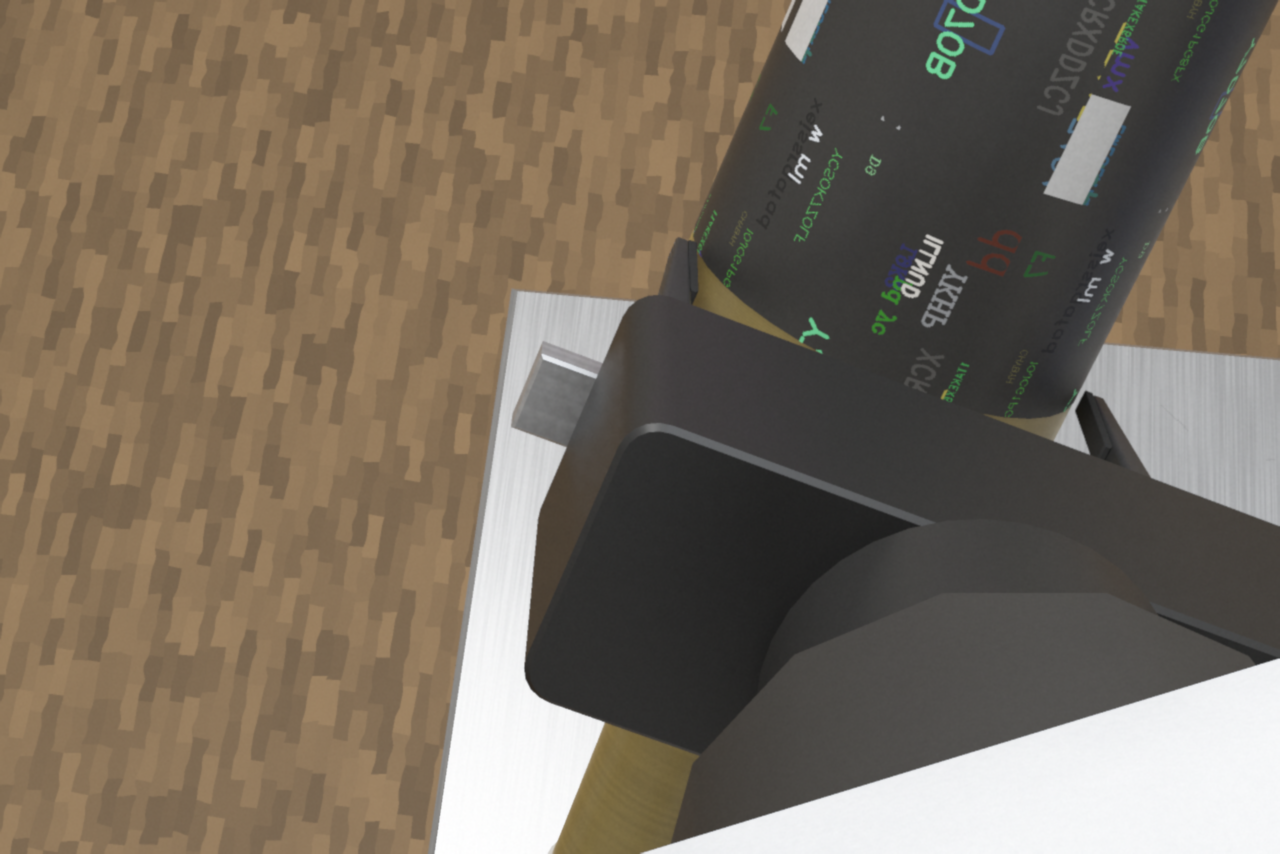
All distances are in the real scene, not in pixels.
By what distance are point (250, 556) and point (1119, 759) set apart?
4.478 ft

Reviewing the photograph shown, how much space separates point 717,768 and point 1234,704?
0.232 ft

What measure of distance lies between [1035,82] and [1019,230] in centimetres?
2.6

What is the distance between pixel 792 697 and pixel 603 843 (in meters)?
0.233

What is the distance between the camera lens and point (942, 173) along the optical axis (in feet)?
1.454

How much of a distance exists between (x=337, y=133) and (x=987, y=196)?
132.8 cm

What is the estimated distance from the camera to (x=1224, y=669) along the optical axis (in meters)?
0.300

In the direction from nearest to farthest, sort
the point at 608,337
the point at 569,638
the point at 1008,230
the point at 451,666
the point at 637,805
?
1. the point at 569,638
2. the point at 1008,230
3. the point at 637,805
4. the point at 608,337
5. the point at 451,666

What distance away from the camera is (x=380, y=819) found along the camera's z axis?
150.3 cm

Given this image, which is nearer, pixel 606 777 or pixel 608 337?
pixel 606 777

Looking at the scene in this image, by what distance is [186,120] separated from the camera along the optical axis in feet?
5.715

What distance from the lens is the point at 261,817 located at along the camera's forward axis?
150.3cm

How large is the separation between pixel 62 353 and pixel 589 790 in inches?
46.52

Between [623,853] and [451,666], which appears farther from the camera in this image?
[451,666]

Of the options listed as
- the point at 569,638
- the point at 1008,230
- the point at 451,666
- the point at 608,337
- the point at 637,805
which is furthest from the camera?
the point at 451,666

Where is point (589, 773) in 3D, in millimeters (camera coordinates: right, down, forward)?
(-10, 68, 530)

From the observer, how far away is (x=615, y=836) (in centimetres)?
52.4

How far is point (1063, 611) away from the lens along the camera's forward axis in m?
0.300

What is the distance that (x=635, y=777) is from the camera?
0.518 meters

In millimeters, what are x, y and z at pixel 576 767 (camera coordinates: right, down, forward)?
(-16, 84, 664)

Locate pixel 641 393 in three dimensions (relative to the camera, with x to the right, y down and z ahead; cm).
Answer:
(0.0, -0.4, 35.8)

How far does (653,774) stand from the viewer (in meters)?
0.516

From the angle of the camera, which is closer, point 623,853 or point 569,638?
point 569,638
